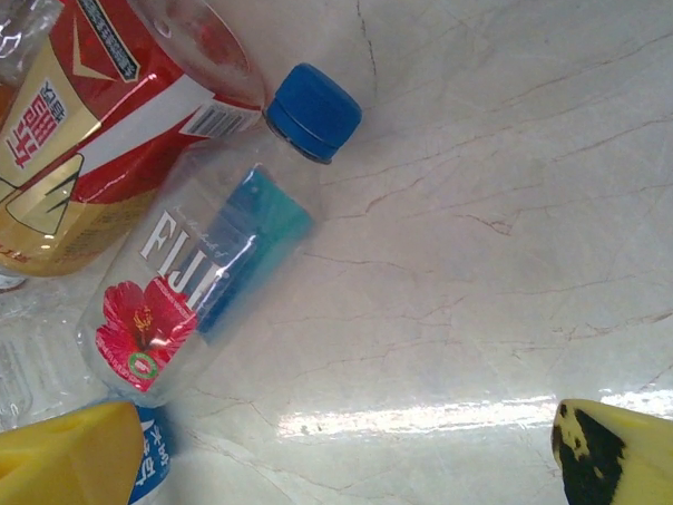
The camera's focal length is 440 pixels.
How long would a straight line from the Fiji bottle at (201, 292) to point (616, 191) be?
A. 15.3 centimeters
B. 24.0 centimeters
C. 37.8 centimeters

A

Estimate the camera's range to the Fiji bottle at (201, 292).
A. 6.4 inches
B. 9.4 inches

A

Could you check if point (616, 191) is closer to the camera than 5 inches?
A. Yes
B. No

B

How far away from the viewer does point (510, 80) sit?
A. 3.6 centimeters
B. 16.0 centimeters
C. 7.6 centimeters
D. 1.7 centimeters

B

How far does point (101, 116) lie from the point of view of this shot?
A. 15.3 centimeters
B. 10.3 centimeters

A

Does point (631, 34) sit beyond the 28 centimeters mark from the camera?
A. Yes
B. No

B

